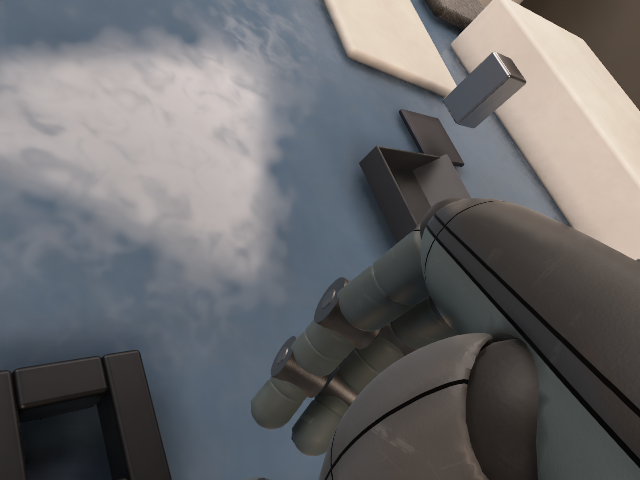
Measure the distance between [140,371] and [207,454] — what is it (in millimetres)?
72

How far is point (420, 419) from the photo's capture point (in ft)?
0.29

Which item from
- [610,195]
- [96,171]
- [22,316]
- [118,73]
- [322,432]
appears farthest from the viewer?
[610,195]

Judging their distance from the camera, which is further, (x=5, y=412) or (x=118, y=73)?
(x=118, y=73)

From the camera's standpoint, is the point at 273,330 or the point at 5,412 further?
the point at 273,330

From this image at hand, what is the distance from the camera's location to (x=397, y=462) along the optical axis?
89mm

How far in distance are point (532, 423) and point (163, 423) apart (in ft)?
0.96

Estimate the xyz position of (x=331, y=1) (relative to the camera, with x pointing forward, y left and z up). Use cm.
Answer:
(79.5, -1.7, 35.7)

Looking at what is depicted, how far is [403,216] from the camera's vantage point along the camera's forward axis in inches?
21.79

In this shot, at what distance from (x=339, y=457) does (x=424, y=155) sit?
0.57 meters

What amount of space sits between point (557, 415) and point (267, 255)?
0.39 metres

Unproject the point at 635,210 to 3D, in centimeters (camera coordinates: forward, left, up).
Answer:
(84.1, -49.9, 4.7)

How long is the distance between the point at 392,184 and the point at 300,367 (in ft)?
1.30

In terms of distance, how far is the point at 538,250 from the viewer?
0.10 metres

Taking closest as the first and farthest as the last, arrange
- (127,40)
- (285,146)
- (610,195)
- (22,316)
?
(22,316) → (127,40) → (285,146) → (610,195)

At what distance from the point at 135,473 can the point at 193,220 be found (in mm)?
205

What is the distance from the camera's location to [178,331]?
1.206ft

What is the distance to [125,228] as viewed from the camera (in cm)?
38.7

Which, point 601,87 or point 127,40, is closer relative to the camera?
point 127,40

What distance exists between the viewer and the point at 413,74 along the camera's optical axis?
826 millimetres

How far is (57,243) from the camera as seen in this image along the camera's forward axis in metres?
0.35

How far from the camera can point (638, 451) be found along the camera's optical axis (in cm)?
6.1

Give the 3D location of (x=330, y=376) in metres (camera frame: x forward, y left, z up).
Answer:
(0.205, -0.004, -0.053)
